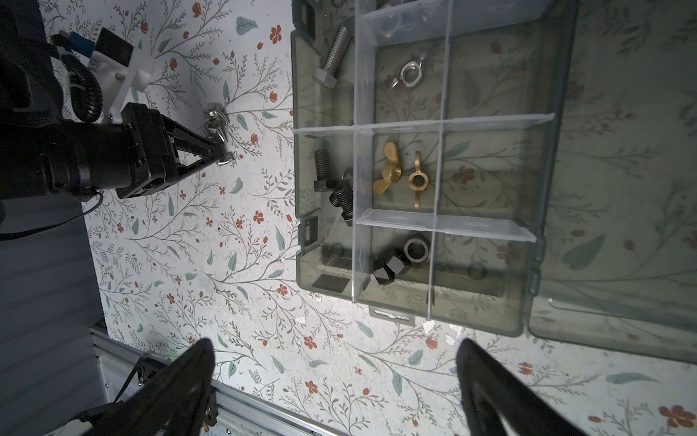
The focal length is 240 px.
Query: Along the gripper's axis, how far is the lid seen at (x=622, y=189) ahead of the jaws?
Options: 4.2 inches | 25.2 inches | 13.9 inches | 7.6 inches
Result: 4.2 inches
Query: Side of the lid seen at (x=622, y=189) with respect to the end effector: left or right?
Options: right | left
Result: right
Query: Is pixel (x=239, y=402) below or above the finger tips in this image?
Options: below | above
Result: below
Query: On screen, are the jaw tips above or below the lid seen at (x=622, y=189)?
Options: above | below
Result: below
